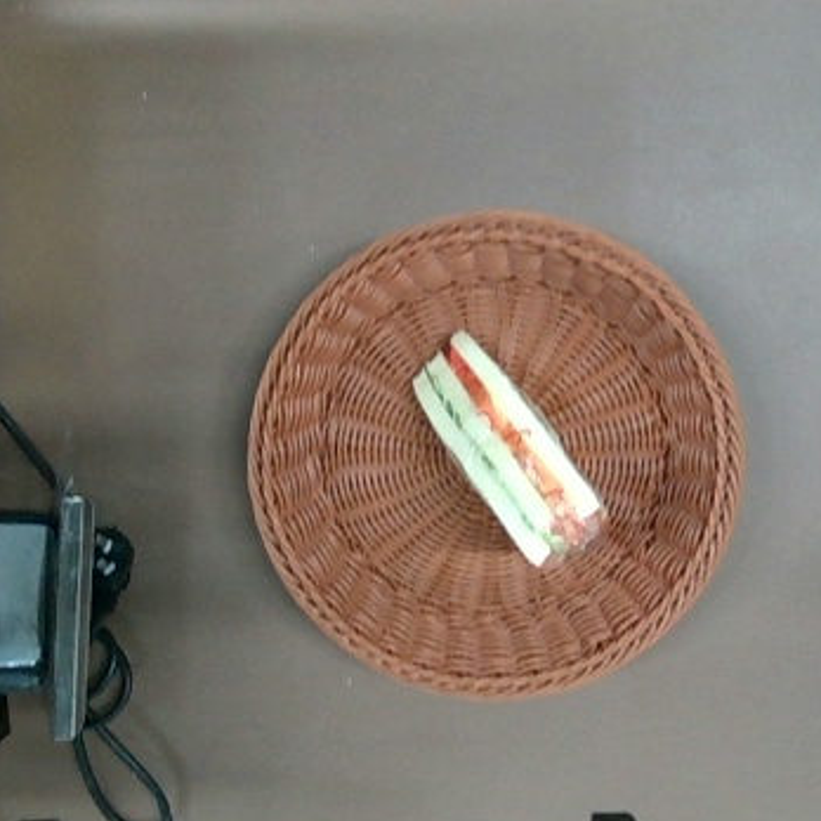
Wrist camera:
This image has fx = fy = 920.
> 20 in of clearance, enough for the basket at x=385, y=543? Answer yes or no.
yes
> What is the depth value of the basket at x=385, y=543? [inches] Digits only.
23.5
